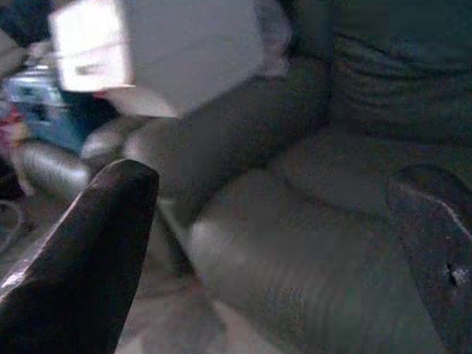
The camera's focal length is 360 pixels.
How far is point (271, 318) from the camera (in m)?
0.575
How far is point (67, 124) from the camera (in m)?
1.021
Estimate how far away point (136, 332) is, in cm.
102.0
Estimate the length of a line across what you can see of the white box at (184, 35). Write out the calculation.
Actual size ≈ 49.1 cm
Opposite edges: (58, 60), (256, 22)
Apparent size = sqrt((256 - 58)^2 + (60 - 22)^2) = 202 px
